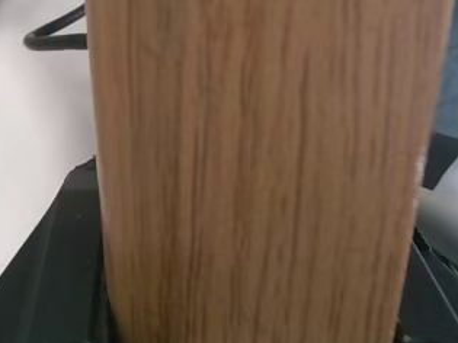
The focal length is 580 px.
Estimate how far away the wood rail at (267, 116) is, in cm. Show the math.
Real size: about 3.4 cm
Edge pixels: (95, 116), (432, 116)
Apparent size = 432 - 95 = 337 px
Distance from the camera = focal length * real size / apparent size = 580 * 3.4 / 337 = 5.9 cm
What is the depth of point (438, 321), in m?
0.062
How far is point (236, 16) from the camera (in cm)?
5.5
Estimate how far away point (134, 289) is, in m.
0.061
